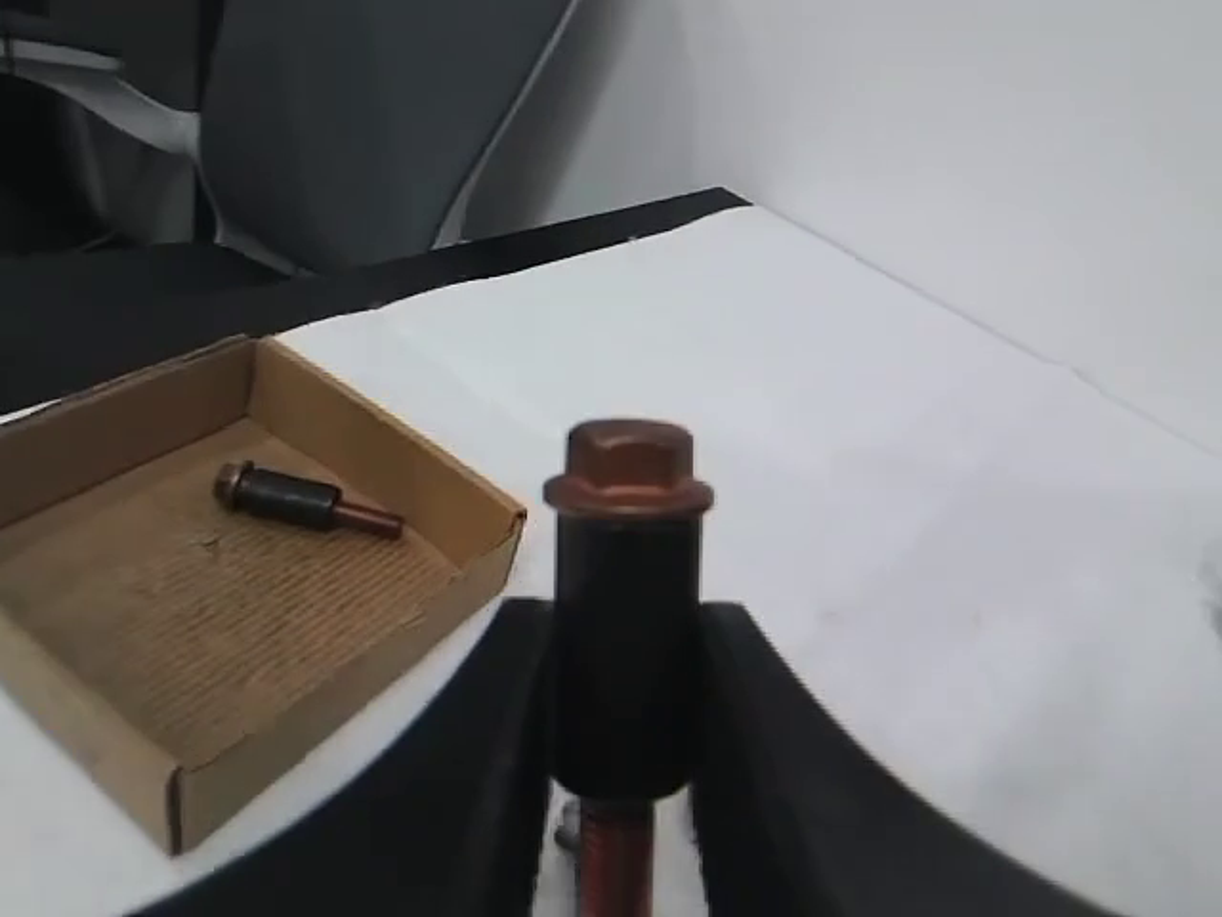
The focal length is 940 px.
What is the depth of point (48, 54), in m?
0.920
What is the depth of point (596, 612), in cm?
10.8
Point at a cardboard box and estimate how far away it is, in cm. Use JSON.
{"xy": [115, 751], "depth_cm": 25.9}
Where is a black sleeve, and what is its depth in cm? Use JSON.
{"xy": [629, 575], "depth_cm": 10.7}
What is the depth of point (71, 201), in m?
1.621
